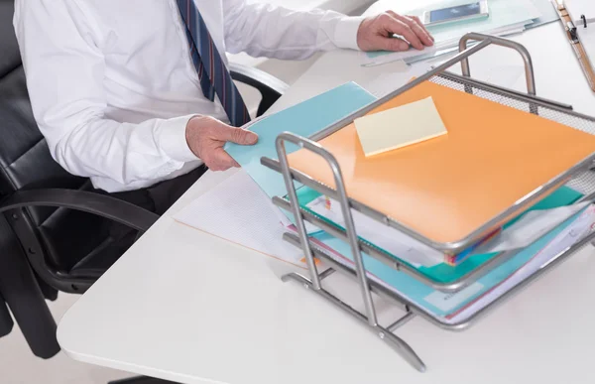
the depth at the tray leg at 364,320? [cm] ~133 centimetres
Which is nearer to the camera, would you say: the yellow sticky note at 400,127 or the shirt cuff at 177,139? The yellow sticky note
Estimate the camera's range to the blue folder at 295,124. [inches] ~62 inches
